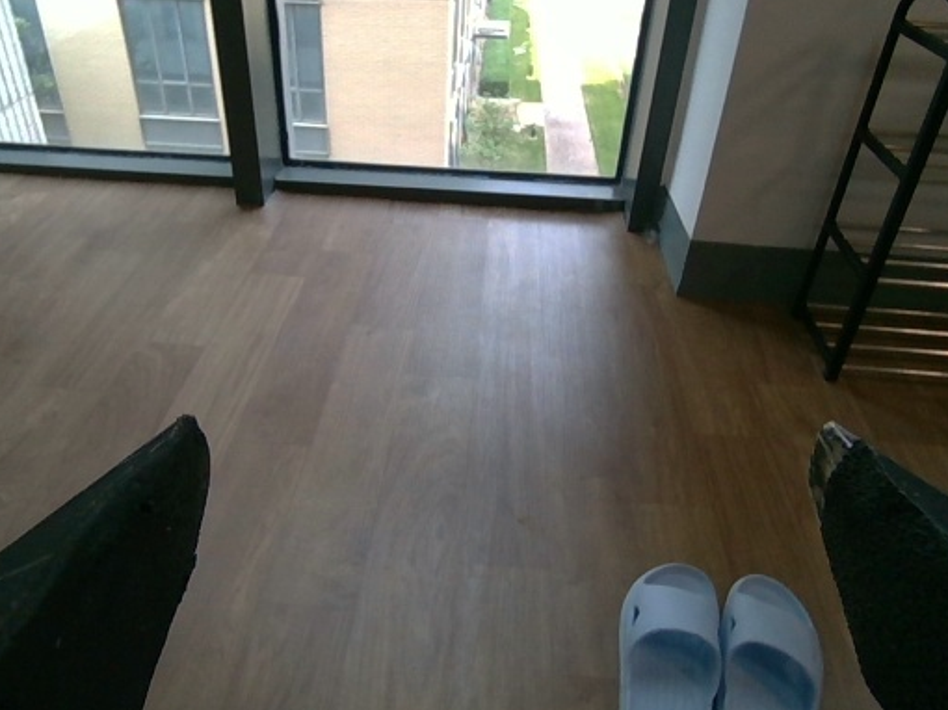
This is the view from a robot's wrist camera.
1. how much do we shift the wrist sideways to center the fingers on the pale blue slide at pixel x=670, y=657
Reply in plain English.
Roughly 0.4 in to the right for the pale blue slide at pixel x=670, y=657.
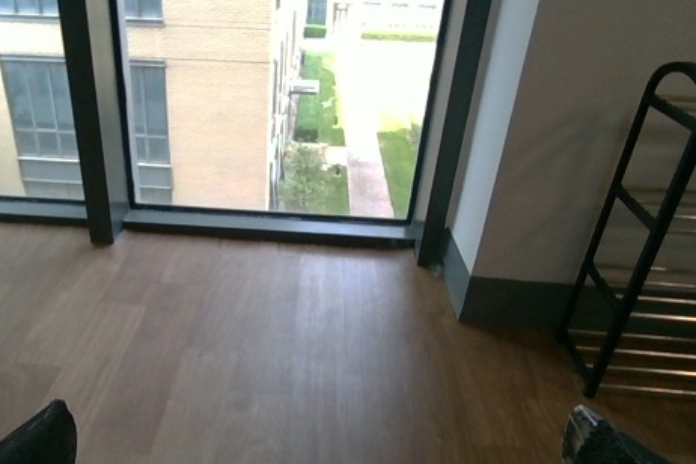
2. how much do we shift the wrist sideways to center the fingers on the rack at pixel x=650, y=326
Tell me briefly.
Roughly 2.2 in to the right for the rack.
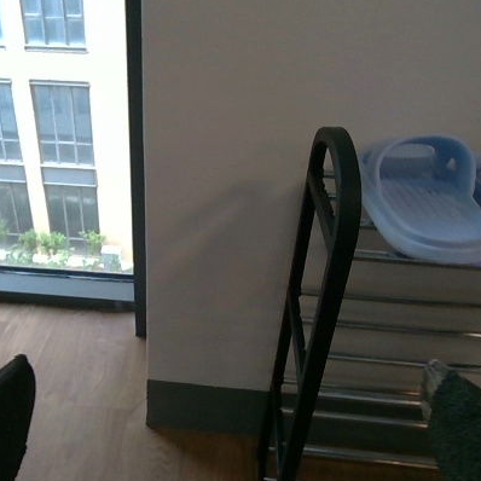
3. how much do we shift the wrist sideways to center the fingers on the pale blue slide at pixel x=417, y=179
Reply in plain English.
Roughly 8.4 in to the right for the pale blue slide at pixel x=417, y=179.
